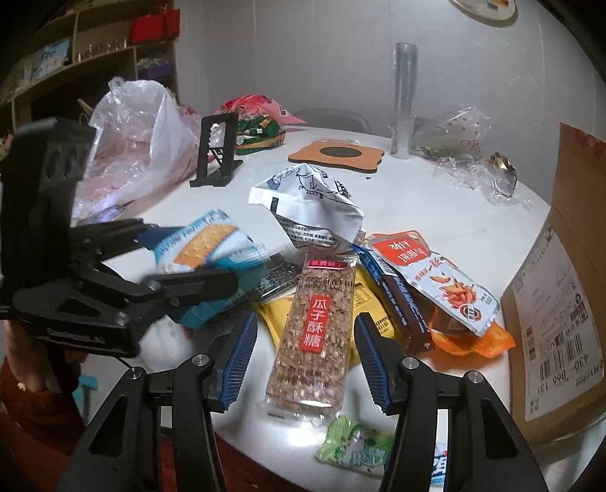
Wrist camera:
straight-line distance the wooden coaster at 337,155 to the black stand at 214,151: 0.252 metres
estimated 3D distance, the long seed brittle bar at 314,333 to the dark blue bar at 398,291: 0.067 metres
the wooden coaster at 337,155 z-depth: 0.459 metres
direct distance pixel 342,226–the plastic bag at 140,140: 0.402 metres
